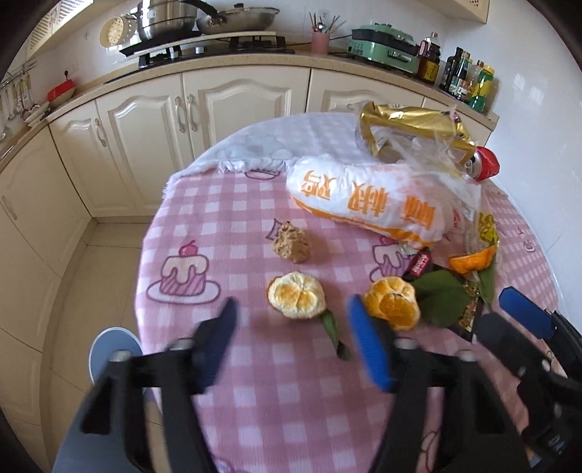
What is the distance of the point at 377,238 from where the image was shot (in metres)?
0.18

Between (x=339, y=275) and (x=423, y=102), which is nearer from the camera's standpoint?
(x=339, y=275)

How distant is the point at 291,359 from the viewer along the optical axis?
4.59 inches

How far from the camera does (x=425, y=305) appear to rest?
5.35 inches

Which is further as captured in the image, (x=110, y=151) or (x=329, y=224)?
(x=110, y=151)

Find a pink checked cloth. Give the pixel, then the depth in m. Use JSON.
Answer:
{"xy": [255, 393], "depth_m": 0.102}

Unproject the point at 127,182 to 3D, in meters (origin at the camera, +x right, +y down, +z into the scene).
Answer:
(-0.772, -0.283, 0.808)

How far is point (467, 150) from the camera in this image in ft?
0.56

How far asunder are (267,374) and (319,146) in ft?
0.83

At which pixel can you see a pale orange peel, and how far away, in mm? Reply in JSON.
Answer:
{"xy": [297, 295], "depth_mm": 134}

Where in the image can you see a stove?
(207, 49)

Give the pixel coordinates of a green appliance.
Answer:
(386, 46)

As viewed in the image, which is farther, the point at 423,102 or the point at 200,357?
the point at 423,102

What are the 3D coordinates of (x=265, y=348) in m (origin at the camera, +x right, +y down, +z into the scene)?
(-0.016, 0.061, 0.119)

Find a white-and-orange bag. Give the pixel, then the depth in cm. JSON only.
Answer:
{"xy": [375, 200], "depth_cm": 13.9}

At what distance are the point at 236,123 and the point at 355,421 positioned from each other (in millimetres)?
804

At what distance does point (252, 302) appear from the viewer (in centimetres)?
13.7

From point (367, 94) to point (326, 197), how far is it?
66.5 cm

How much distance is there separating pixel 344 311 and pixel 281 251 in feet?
0.19

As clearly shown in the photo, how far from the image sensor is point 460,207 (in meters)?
0.13

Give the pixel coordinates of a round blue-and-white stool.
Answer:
(113, 349)

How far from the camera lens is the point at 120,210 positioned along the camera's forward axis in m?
0.94

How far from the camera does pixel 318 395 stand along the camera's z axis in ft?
0.34
